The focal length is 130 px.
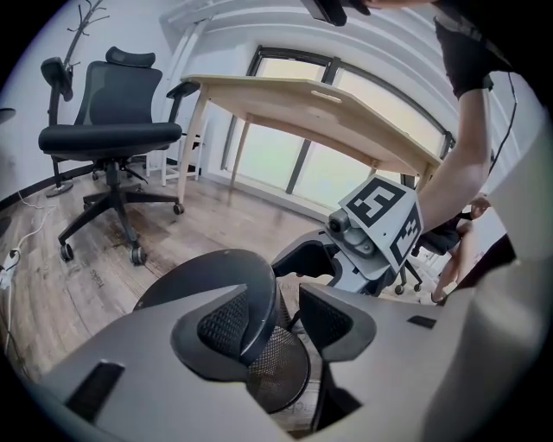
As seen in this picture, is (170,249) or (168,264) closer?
(168,264)

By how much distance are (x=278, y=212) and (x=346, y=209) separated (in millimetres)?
991

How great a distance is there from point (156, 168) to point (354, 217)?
1735 millimetres

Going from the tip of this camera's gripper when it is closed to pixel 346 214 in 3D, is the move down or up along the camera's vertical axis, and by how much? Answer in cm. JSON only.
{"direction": "up", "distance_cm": 6.1}

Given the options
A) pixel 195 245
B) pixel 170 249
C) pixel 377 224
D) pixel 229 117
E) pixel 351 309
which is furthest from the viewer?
pixel 229 117

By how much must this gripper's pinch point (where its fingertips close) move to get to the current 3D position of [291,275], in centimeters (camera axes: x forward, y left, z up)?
(45.3, -7.5, -19.5)

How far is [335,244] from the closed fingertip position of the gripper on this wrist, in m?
0.09

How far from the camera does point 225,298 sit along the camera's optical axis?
0.09m

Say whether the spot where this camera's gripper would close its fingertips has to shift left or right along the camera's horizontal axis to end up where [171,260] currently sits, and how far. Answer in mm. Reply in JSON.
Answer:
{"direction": "left", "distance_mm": 405}

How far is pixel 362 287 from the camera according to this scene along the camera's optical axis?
10.2cm

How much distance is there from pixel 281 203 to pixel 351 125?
0.95 m

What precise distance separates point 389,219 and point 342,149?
1.10 meters

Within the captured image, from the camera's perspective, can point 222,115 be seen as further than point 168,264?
Yes

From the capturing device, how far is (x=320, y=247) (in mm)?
173

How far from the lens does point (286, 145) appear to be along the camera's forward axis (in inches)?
53.89

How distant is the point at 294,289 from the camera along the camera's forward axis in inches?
19.67

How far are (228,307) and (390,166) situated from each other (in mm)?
1121

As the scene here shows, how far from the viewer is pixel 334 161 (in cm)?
130.5

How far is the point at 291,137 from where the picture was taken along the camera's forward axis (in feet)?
4.34

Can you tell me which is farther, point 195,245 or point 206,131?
point 206,131

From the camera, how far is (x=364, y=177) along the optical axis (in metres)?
1.27

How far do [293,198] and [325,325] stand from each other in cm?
137.1

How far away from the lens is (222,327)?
0.07 meters

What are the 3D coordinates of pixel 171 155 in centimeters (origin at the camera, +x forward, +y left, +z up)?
(137.4, 136.1, 87.8)

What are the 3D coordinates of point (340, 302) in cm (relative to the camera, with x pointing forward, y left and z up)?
(7.1, -4.3, -5.3)

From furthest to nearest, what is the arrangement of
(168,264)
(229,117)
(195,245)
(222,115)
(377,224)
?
(229,117)
(222,115)
(195,245)
(168,264)
(377,224)

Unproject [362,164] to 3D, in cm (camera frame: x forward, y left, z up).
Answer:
(122.2, -99.3, 63.5)
